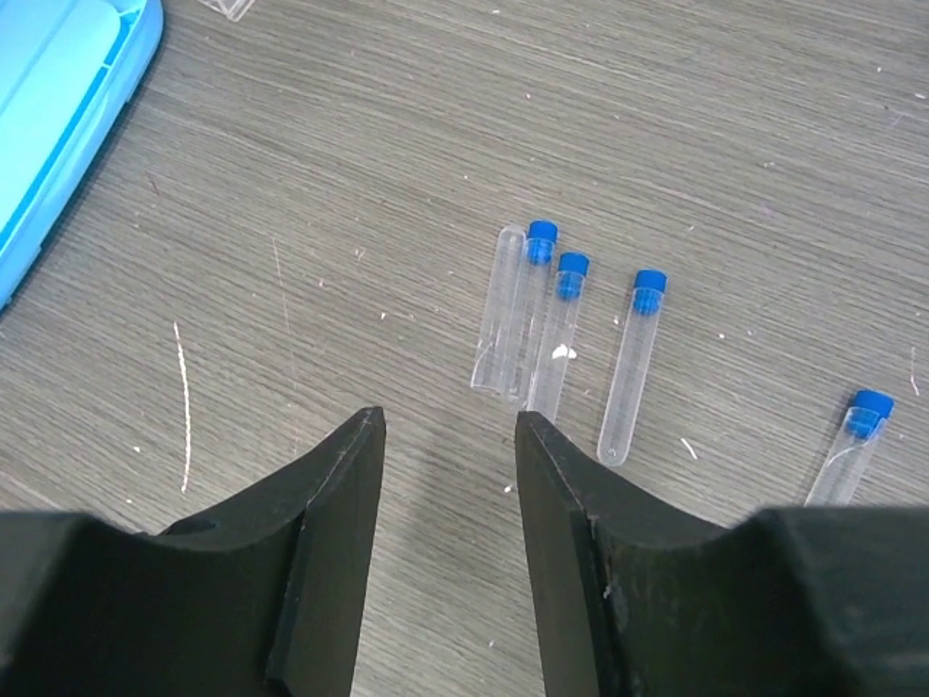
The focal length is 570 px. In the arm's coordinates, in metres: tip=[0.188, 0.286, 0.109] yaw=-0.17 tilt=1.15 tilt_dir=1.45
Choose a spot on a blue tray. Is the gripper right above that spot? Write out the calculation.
Blue tray: pixel (76, 57)
Spot straight below the gripper: (479, 458)
Gap right in the image ~ -0.212 m
Gap up in the image ~ 0.213 m
Image right, in the arm's axes = (cos(yaw), sin(yaw)) = (cos(-0.17), sin(-0.17)) = (0.986, -0.169)
Image up, in the arm's axes = (-sin(yaw), cos(yaw)) = (0.169, 0.986)
Move = gap right * image right + gap up * image up = -0.212 * (0.986, -0.169) + 0.213 * (0.169, 0.986) = (-0.173, 0.246) m
Target = tip + move = (0.188, 0.286) + (-0.173, 0.246) = (0.015, 0.532) m
Length of the move = sqrt((-0.173)**2 + 0.246**2) = 0.301 m
Lined up (within 0.02 m)? 0.301 >= 0.02, so no
